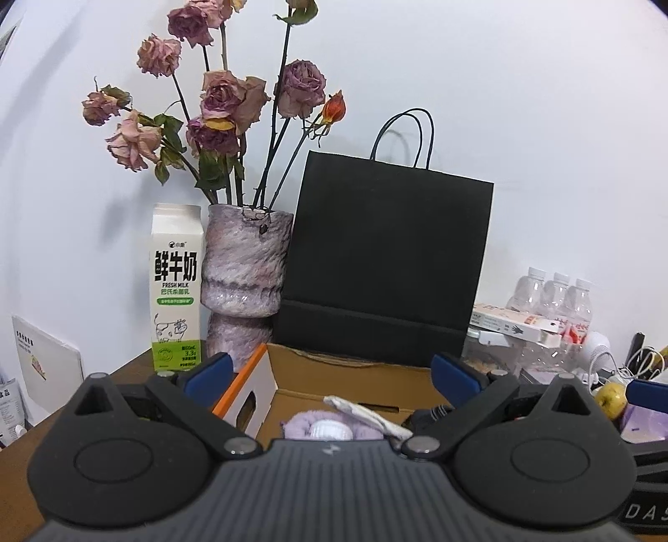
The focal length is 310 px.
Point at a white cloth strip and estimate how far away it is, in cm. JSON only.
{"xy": [368, 413], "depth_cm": 25.8}
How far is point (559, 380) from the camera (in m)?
0.081
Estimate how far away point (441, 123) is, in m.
0.461
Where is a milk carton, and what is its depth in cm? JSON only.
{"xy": [177, 288], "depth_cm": 37.5}
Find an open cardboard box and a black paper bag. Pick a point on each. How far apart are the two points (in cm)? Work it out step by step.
Open cardboard box: at (355, 371), depth ≈ 38.8 cm
Black paper bag: at (384, 263), depth ≈ 39.3 cm
Offset across the image ≈ 14.4 cm
Depth offset = 39.3 - 38.8 = 0.5 cm
Distance = √(offset across the image² + depth offset²) = √(14.4² + 0.5²) = 14.4 cm
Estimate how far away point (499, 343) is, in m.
0.387
